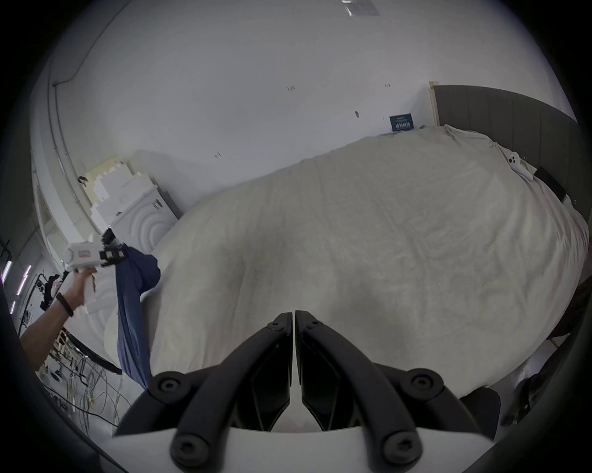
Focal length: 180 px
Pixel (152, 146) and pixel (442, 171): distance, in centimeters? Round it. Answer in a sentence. A string stretched from pixel (152, 146) to pixel (442, 171) would measure 183 cm.
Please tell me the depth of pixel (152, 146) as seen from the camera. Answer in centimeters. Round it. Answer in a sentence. The z-distance from the camera to pixel (152, 146) is 100 cm.
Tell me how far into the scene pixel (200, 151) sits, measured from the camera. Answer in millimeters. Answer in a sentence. From where the picture was taken, pixel (200, 151) is about 1067 mm away.
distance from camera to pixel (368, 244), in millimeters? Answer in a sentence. The camera is separated from pixel (368, 244) by 337 mm.
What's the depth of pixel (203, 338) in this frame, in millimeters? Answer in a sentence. The z-distance from the camera to pixel (203, 338) is 298 mm.
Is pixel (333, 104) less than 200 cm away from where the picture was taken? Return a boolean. true
